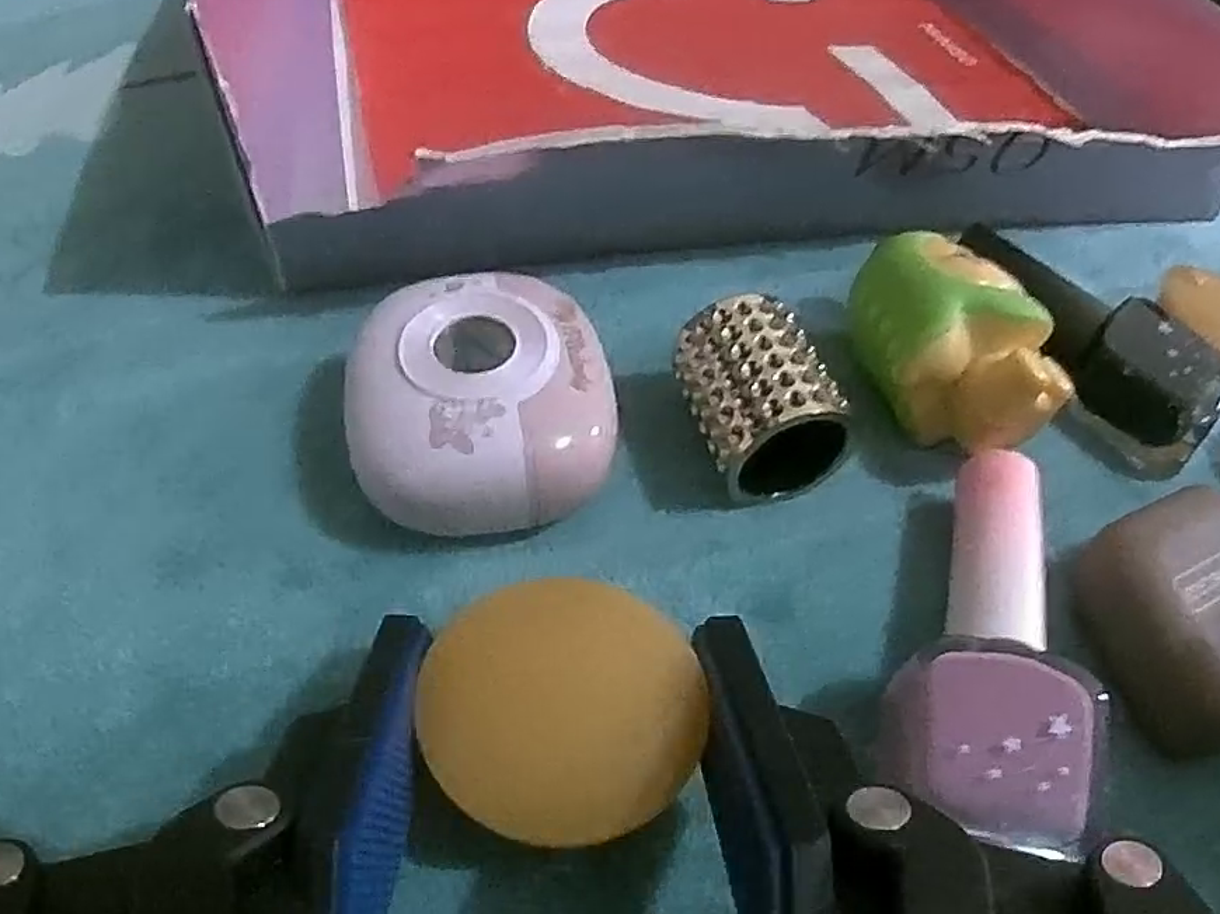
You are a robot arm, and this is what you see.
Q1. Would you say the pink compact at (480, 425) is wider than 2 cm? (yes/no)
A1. Yes.

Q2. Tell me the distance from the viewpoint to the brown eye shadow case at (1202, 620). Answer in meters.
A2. Roughly 0.115 m.

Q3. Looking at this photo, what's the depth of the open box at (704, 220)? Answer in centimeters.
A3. Roughly 18.5 cm.

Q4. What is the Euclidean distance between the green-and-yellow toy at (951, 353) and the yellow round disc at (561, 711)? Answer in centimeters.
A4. Roughly 9.3 cm.

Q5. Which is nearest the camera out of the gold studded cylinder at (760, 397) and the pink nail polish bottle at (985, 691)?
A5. The pink nail polish bottle.

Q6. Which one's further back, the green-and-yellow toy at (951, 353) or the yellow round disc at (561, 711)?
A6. The green-and-yellow toy.

